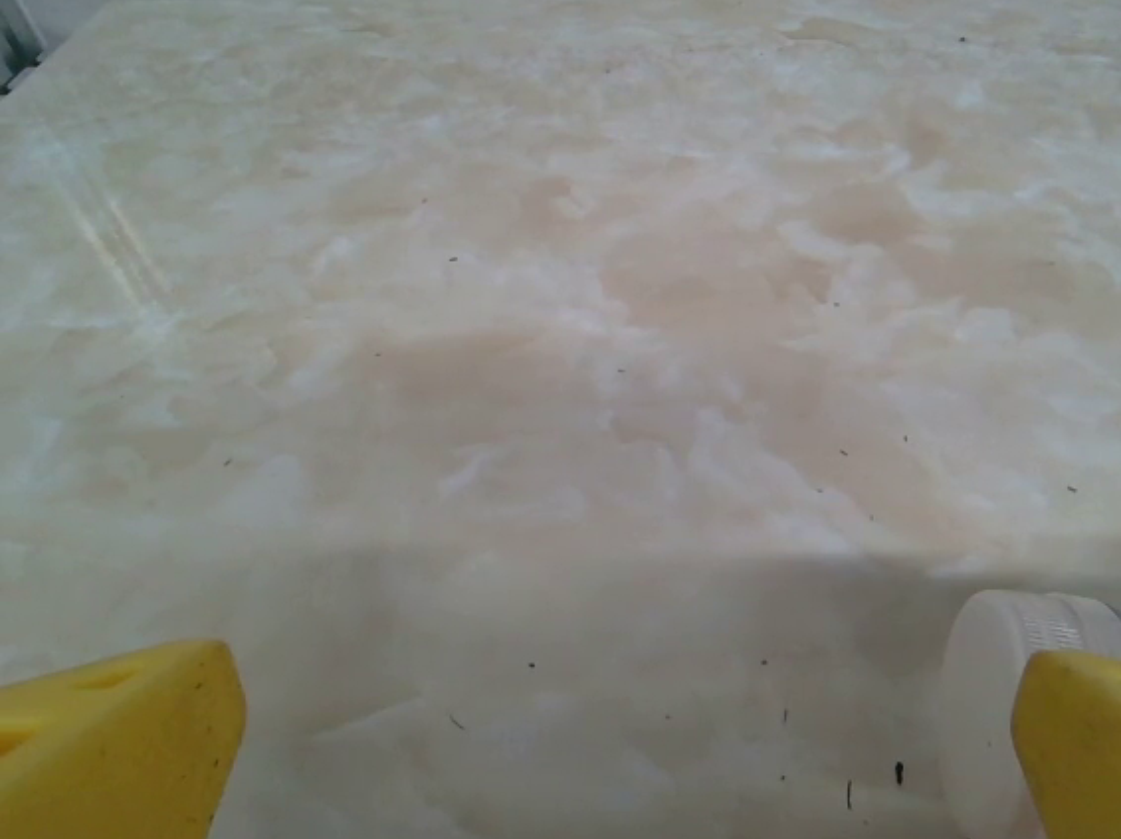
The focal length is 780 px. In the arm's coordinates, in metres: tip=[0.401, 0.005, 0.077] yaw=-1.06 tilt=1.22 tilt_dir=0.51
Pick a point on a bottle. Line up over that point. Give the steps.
Bottle: pixel (1001, 628)
Spot straight below the gripper: (624, 835)
Gap right in the picture ≈ 0.060 m
Gap up in the picture ≈ 0.019 m
Picture right, in the arm's axes = (cos(yaw), sin(yaw)) = (cos(-1.06), sin(-1.06)) = (0.489, -0.872)
Picture up, in the arm's axes = (-sin(yaw), cos(yaw)) = (0.872, 0.489)
Move = gap right × picture right + gap up × picture up = 0.060 × (0.489, -0.872) + 0.019 × (0.872, 0.489) = (0.046, -0.043) m
Goal = tip + move = (0.401, 0.005) + (0.046, -0.043) = (0.447, -0.038) m
Length of the move = √(0.046² + (-0.043)²) = 0.063 m
Already lined up (within 0.02 m)? 0.063 ≥ 0.02, so no
